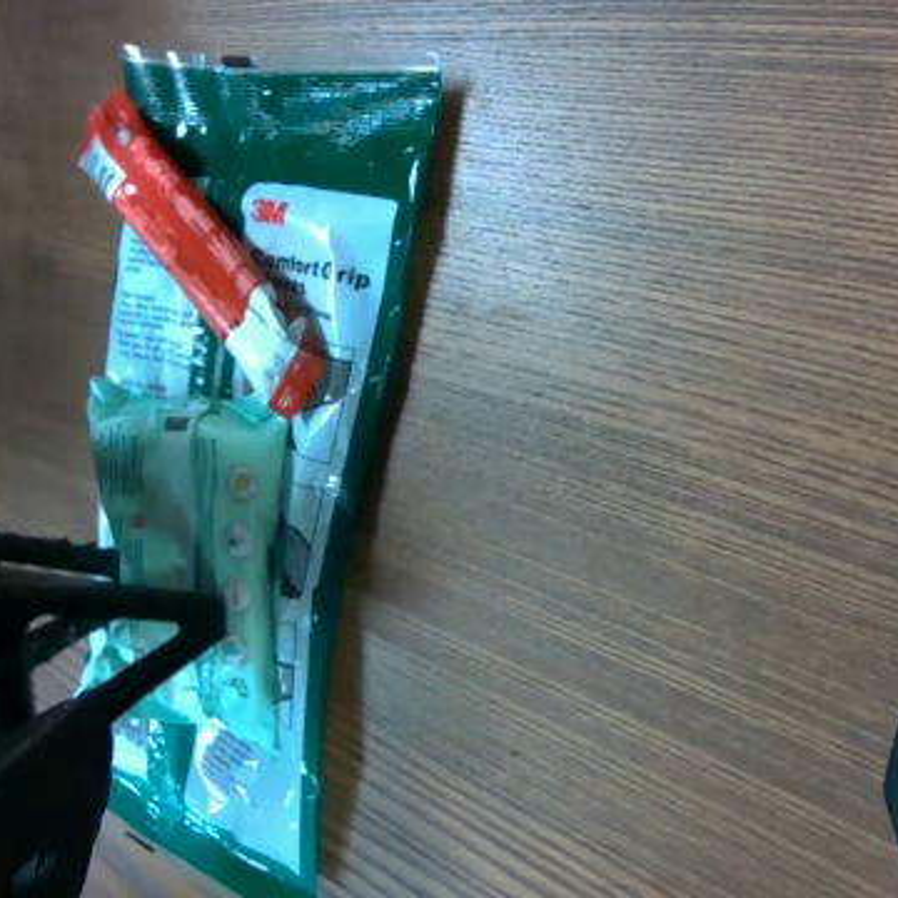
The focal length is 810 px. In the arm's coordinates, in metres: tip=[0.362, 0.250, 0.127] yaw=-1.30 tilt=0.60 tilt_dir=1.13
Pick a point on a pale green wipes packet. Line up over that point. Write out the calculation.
Pale green wipes packet: pixel (188, 452)
Spot straight below the gripper: (736, 555)
Error right in the picture ~ -0.169 m
Error up in the picture ~ 0.024 m
Picture right, in the arm's axes = (cos(yaw), sin(yaw)) = (cos(-1.30), sin(-1.30)) = (0.267, -0.964)
Picture up, in the arm's axes = (-sin(yaw), cos(yaw)) = (0.964, 0.267)
Move = error right * picture right + error up * picture up = -0.169 * (0.267, -0.964) + 0.024 * (0.964, 0.267) = (-0.022, 0.169) m
Goal = tip + move = (0.362, 0.250) + (-0.022, 0.169) = (0.340, 0.419) m
Distance to move = sqrt((-0.022)**2 + 0.169**2) = 0.170 m
Lined up to begin with (within 0.02 m)? 0.170 >= 0.02, so no
